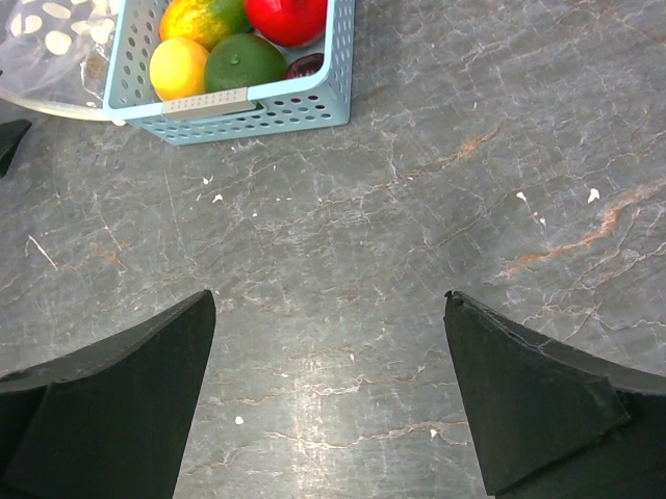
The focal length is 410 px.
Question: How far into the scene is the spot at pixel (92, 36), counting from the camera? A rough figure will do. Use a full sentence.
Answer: From the lens, the spot at pixel (92, 36) is about 44 centimetres away.

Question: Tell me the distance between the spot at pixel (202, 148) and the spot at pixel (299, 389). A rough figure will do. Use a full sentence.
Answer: As the crow flies, the spot at pixel (202, 148) to the spot at pixel (299, 389) is 25 centimetres.

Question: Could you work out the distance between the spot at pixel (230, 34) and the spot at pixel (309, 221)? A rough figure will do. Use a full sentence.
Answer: The 3D distance between the spot at pixel (230, 34) and the spot at pixel (309, 221) comes to 20 centimetres.

